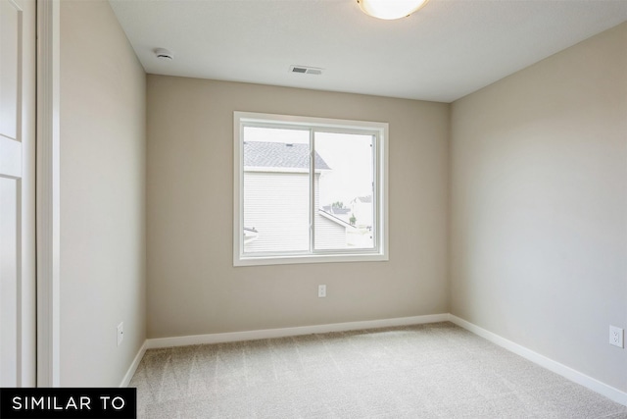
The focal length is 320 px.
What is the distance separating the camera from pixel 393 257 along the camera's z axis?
357 centimetres

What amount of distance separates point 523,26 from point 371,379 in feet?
8.74

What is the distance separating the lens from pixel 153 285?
9.66 ft

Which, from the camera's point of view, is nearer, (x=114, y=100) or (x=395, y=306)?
(x=114, y=100)

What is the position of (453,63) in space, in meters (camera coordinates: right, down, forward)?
(1.17, -1.23, 2.71)

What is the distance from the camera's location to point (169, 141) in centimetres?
296

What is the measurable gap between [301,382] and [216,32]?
2543mm

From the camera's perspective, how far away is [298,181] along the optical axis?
3391mm

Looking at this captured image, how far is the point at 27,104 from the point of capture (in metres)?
1.21

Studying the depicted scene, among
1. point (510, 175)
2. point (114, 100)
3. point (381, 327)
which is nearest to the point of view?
point (114, 100)

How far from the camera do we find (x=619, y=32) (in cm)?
210

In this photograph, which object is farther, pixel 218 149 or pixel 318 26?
pixel 218 149

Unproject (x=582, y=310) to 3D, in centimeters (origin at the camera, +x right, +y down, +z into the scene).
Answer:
(195, 73, 234)

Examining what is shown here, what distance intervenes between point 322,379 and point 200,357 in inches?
42.5

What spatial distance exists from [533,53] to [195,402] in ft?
11.5

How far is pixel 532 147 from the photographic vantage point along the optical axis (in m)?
2.71

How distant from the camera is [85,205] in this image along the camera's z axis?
1.62 meters

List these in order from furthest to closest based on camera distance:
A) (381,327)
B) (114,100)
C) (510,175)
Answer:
(381,327), (510,175), (114,100)

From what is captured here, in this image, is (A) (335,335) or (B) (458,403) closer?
(B) (458,403)

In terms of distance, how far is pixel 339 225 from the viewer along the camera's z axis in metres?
3.53

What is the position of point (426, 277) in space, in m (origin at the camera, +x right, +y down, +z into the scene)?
(1.28, 0.77, 3.66)

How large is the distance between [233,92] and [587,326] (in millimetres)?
3458

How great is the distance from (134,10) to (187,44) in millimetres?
440
